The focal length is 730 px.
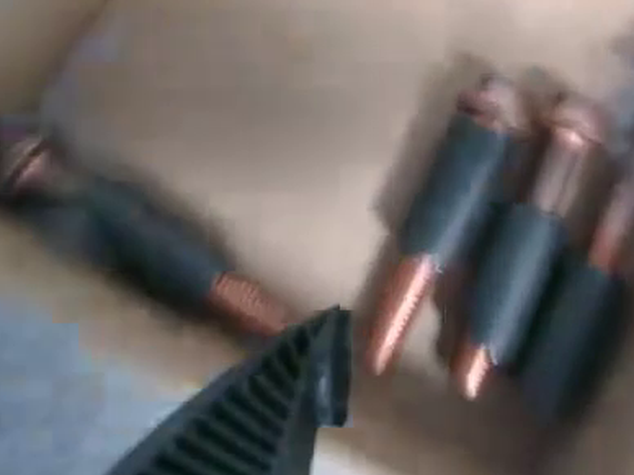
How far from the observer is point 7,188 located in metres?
0.172

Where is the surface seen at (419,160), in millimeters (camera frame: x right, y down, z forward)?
(24, -18, 174)

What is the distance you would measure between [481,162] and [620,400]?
60mm

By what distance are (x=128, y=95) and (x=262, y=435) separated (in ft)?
0.339

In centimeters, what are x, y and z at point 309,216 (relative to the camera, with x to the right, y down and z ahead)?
(-0.2, -0.5, 17.6)

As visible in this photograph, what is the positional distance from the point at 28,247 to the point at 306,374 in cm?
7.9

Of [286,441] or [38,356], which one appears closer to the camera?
[286,441]

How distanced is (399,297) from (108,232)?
66 millimetres

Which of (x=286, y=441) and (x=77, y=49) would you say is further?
(x=77, y=49)

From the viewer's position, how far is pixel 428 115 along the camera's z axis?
6.86 inches

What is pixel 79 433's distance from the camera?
0.179 meters

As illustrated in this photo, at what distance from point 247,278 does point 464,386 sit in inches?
2.22

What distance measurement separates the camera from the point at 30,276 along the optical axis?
0.150 meters

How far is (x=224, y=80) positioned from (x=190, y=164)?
0.069 ft

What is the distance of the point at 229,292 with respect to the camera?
6.83 inches

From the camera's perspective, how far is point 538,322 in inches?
6.76

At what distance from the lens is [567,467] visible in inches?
6.24

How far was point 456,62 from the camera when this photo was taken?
0.570 ft

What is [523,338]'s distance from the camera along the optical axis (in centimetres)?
17.2

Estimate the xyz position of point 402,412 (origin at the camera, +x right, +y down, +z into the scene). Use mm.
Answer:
(20, 41, 175)
